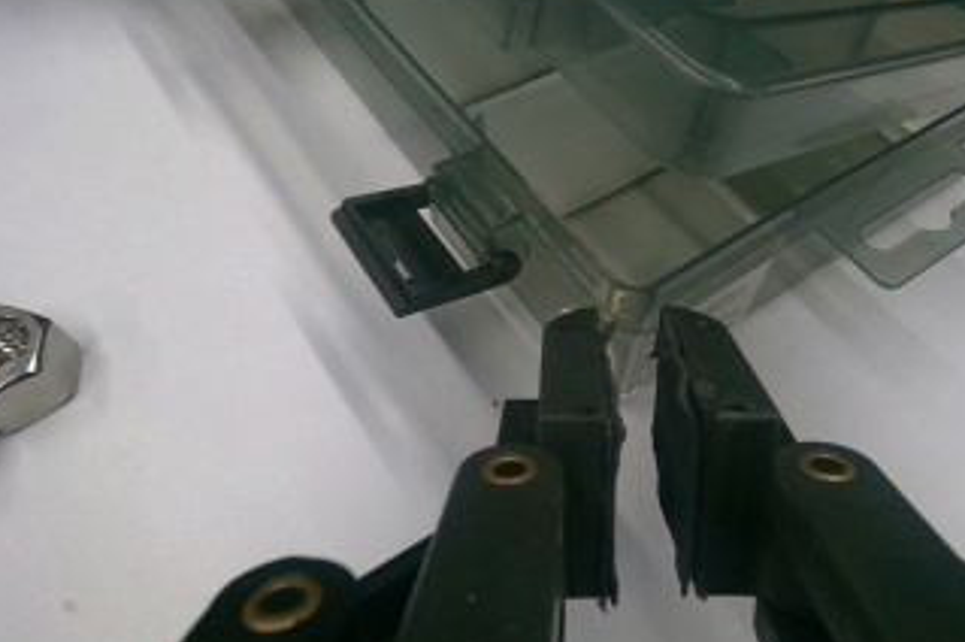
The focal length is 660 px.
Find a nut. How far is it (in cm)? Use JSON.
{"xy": [7, 358], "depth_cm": 12.2}
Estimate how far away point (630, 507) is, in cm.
12.5
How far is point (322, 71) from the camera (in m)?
0.187
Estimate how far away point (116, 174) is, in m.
0.162
